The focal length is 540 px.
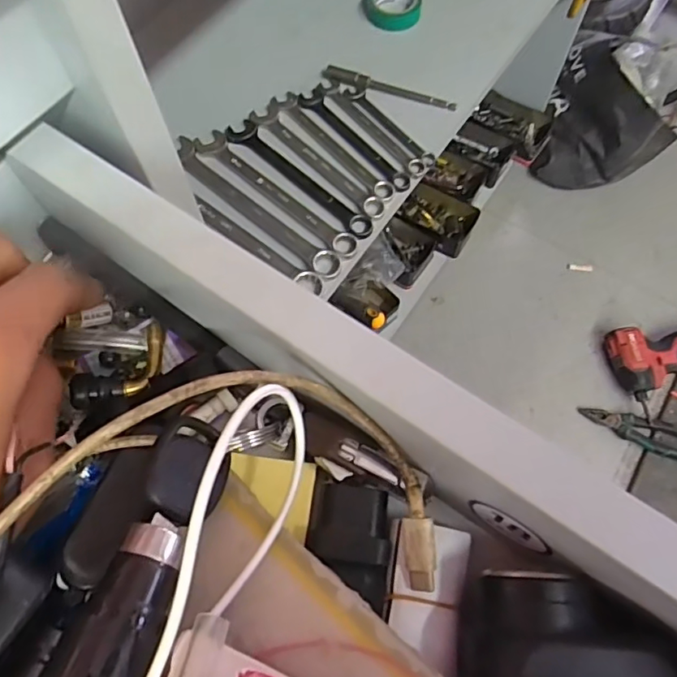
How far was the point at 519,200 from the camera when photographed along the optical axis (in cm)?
114.8

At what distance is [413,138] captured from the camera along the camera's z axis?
0.567 metres

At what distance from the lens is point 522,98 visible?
111.8 centimetres

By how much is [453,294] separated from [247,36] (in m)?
0.576

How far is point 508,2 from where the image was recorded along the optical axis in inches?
26.24

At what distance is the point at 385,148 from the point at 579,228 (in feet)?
2.390

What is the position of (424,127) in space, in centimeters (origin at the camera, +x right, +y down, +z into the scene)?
(9.2, -22.4, 57.4)

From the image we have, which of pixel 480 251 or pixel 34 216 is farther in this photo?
pixel 480 251

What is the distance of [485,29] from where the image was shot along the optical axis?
25.47 inches

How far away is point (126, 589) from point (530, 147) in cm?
105.7

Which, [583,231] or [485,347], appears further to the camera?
[583,231]

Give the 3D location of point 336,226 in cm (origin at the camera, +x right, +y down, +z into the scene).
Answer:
(-0.2, -10.6, 51.3)

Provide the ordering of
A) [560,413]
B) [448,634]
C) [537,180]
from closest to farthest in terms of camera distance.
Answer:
1. [448,634]
2. [560,413]
3. [537,180]

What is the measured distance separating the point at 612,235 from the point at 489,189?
288 millimetres

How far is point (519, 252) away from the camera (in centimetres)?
109.3

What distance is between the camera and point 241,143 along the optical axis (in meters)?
0.573

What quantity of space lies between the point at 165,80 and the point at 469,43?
1.169 feet

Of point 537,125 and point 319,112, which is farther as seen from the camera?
point 537,125

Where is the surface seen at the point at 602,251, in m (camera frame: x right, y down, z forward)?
(0.555, -0.183, 1.131)

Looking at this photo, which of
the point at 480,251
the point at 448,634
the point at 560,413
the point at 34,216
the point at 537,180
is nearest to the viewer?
the point at 448,634

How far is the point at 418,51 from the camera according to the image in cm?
64.5

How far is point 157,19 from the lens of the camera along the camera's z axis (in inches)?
25.35

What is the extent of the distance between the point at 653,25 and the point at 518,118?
641 millimetres
